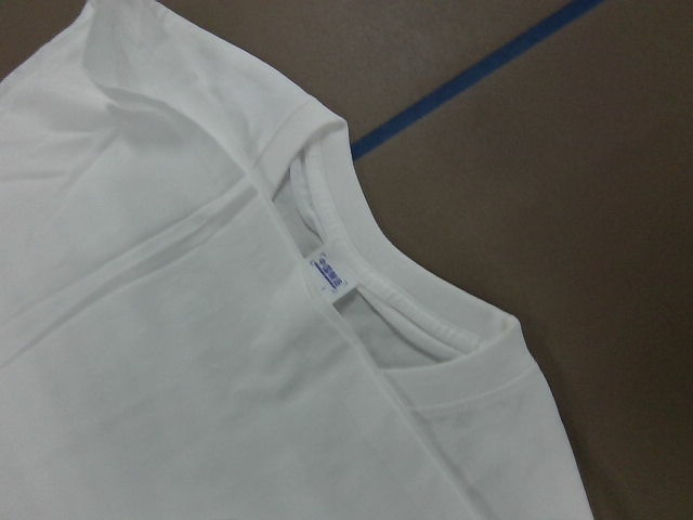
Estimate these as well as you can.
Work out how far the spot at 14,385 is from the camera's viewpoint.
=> 0.303 m
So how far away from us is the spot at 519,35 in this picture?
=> 0.277 m
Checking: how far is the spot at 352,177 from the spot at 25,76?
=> 0.250 m
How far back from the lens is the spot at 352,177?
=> 0.283 m
